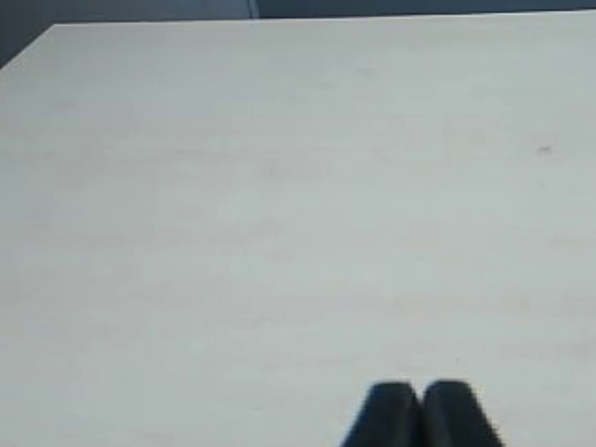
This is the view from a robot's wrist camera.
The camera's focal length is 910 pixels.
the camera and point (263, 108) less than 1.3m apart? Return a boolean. true
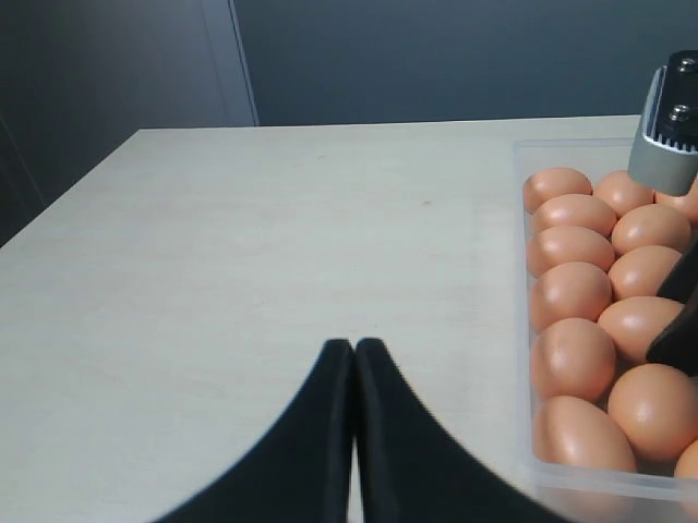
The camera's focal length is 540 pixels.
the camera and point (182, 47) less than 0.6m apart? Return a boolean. false
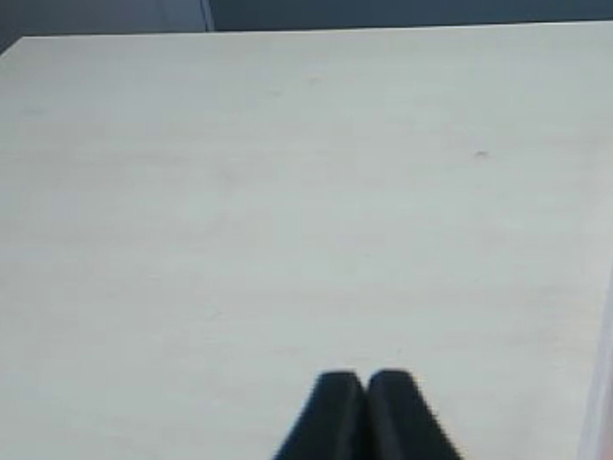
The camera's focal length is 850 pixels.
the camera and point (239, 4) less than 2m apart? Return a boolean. true
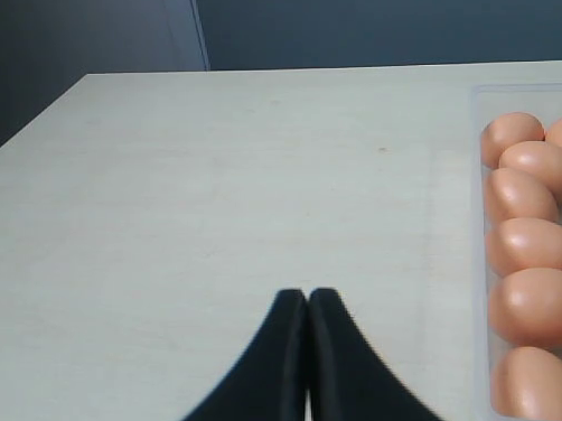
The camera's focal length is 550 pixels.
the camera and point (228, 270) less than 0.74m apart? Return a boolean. true
